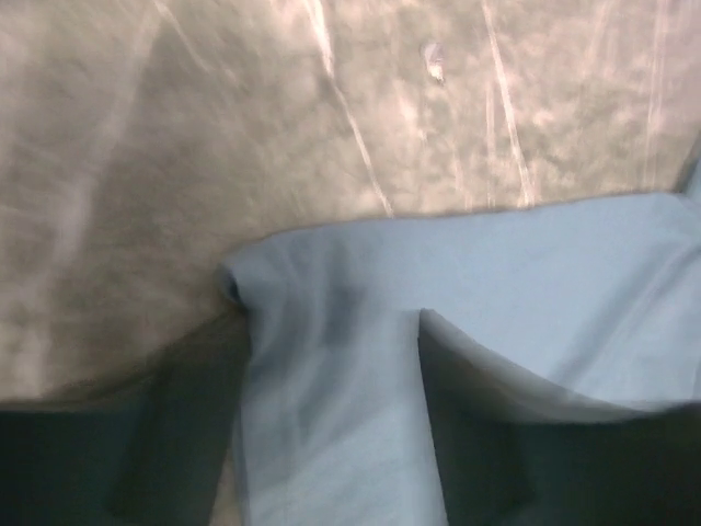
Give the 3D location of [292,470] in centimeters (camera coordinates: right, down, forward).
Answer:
(-2.2, 7.9, 16.5)

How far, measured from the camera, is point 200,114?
137 mm

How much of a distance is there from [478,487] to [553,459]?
34mm

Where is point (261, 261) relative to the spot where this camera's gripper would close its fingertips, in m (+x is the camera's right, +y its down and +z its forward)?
(-0.025, -0.019, 0.003)

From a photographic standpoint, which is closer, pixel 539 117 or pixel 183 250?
pixel 183 250

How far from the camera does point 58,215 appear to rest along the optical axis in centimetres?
11.9

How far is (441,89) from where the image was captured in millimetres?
197

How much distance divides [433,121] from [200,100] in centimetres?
10.5

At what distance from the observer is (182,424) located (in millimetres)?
94

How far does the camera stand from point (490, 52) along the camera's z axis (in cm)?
21.3

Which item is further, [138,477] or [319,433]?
[319,433]

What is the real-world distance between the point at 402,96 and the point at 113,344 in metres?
0.146

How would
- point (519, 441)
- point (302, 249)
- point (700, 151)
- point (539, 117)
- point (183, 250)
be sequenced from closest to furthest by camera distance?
point (519, 441) → point (183, 250) → point (302, 249) → point (539, 117) → point (700, 151)

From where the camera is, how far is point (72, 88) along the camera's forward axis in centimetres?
11.7

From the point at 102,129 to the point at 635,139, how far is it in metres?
0.347

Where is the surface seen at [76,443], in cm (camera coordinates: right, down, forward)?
(-3.7, 2.4, 5.8)

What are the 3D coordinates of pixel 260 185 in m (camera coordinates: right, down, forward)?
(-0.031, -0.028, 0.152)

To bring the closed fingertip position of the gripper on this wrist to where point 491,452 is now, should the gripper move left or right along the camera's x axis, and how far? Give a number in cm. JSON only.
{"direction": "right", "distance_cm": 3.1}

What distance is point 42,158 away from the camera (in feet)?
0.377

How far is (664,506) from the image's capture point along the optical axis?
3.9 cm

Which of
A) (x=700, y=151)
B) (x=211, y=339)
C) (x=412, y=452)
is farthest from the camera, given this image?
(x=700, y=151)

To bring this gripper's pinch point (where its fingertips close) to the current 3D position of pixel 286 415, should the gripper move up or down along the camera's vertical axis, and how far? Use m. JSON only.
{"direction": "down", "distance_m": 0.039}

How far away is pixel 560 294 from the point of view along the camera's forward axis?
0.274 metres

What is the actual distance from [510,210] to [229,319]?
0.170 m

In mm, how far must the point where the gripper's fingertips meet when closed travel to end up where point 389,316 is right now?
45

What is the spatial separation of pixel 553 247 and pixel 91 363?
24.9 centimetres

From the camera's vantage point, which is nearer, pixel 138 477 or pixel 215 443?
pixel 138 477
